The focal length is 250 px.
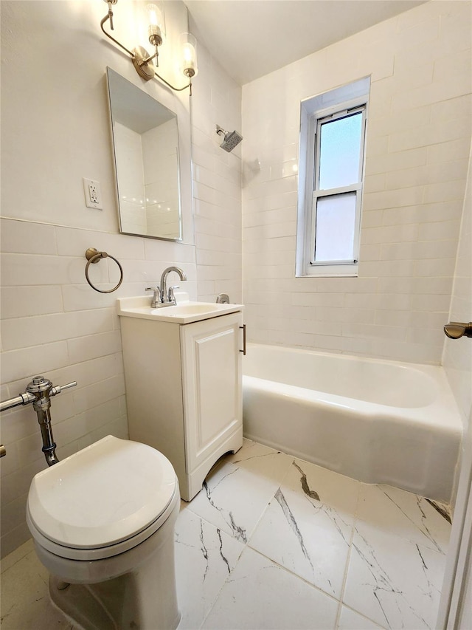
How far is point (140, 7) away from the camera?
1.20 m

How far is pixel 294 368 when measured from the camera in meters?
2.02

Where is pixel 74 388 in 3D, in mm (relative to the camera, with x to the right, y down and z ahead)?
(-694, 314, 1067)

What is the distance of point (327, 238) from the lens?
6.68 feet

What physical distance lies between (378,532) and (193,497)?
77cm

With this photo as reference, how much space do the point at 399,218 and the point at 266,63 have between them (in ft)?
4.90

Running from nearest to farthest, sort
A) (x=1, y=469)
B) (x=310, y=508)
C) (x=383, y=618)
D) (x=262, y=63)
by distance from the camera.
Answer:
(x=383, y=618) → (x=1, y=469) → (x=310, y=508) → (x=262, y=63)

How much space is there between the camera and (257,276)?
2.20 metres

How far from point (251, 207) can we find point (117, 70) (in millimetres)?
1222

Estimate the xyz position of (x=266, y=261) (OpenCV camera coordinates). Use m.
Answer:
(0.26, -0.46, 2.13)

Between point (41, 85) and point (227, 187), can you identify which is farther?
point (227, 187)

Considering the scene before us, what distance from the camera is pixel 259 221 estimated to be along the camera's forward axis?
2.12 meters

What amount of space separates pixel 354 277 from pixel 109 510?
182 cm

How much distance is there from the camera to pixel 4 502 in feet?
2.93

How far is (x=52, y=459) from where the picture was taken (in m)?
0.90

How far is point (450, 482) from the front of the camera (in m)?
1.07

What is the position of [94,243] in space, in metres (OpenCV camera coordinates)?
(-0.62, -0.32, 1.09)

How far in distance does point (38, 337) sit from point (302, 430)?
4.24 ft

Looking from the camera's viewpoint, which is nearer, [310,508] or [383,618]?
[383,618]

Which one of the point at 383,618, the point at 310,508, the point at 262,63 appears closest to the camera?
the point at 383,618

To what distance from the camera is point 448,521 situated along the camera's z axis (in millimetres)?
1018

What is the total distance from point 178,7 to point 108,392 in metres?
2.17

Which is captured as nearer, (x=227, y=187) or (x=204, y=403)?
(x=204, y=403)
